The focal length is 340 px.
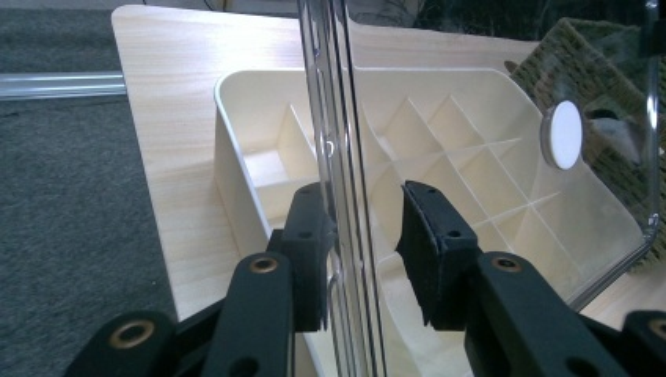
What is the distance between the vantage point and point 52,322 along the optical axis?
0.68 m

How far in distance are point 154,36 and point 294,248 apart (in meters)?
0.31

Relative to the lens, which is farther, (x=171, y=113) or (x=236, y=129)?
(x=171, y=113)

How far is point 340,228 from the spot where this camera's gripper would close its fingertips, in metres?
0.03

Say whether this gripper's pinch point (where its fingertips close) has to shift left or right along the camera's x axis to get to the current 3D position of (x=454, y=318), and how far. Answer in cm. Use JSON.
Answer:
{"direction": "right", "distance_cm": 1.7}

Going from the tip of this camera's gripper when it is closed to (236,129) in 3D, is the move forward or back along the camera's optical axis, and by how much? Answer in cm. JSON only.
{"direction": "forward", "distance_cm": 12.9}

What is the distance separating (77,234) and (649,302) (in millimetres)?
1007

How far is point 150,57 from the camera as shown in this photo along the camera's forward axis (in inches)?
11.26

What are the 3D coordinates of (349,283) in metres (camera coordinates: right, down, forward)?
(0.004, 0.024, 0.086)

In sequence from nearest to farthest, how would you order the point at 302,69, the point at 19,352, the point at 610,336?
the point at 610,336
the point at 302,69
the point at 19,352

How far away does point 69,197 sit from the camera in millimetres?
811

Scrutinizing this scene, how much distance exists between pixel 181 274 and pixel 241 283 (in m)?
0.16

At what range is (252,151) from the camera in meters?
0.26

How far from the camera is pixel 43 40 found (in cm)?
101.5

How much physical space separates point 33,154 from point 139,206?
279 mm

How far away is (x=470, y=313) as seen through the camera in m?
0.07

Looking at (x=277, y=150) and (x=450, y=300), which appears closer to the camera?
(x=450, y=300)

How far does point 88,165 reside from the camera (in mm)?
866

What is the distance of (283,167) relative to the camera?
10.47 inches

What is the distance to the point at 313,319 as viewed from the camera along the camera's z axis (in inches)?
3.07

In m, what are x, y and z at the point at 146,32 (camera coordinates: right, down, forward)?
(-0.166, -0.139, 0.300)

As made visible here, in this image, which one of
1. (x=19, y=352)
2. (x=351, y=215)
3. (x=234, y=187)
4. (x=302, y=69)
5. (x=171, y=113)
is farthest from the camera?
(x=19, y=352)

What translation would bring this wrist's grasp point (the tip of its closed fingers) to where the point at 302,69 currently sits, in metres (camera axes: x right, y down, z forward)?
(-0.030, -0.085, 0.110)

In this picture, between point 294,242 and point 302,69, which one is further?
point 302,69

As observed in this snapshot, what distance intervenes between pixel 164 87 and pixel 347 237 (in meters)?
0.25

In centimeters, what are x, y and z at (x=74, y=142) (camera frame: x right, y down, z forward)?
(-67.8, -12.1, 88.5)

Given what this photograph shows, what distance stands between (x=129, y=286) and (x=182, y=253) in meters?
0.68
